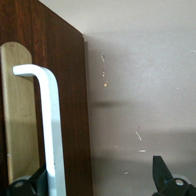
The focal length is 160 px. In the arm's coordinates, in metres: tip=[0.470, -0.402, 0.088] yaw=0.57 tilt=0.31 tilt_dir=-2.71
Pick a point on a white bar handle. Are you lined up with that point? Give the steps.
White bar handle: pixel (52, 134)
Going straight down, the gripper lands at: (128, 135)
Offset right in the picture ≈ -0.023 m
Offset up in the picture ≈ 0.038 m
Picture right, in the arm's axes = (cos(yaw), sin(yaw)) = (cos(0.57), sin(0.57)) = (0.842, 0.540)
Picture up, in the arm's axes = (-sin(yaw), cos(yaw)) = (-0.540, 0.842)
Move = offset right × picture right + offset up × picture up = -0.023 × (0.842, 0.540) + 0.038 × (-0.540, 0.842) = (-0.040, 0.020) m
New position = tip + move = (0.470, -0.402) + (-0.040, 0.020) = (0.430, -0.382) m
Distance to move = √((-0.040)² + 0.020²) = 0.045 m
Lined up (within 0.02 m)? 0.045 ≥ 0.02, so no
